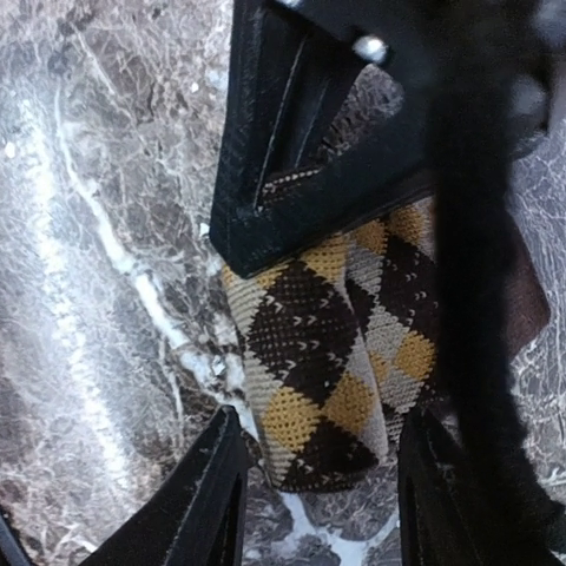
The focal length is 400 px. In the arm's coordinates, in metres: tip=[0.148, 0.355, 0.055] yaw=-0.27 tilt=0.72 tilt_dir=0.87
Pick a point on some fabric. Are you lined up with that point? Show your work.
Fabric: pixel (336, 324)
Going straight down, the gripper lands at: (310, 417)
Error right in the picture ≈ 0.008 m
Error up in the picture ≈ 0.021 m
Picture right, in the arm's axes = (cos(yaw), sin(yaw)) = (cos(-0.27), sin(-0.27)) = (0.964, -0.267)
Picture up, in the arm's axes = (-sin(yaw), cos(yaw)) = (0.267, 0.964)
Move = error right × picture right + error up × picture up = 0.008 × (0.964, -0.267) + 0.021 × (0.267, 0.964) = (0.013, 0.018) m
Target = tip + move = (0.148, 0.355) + (0.013, 0.018) = (0.161, 0.373) m
Length of the move = √(0.013² + 0.018²) = 0.022 m
Lined up (within 0.02 m)? 0.022 ≥ 0.02, so no
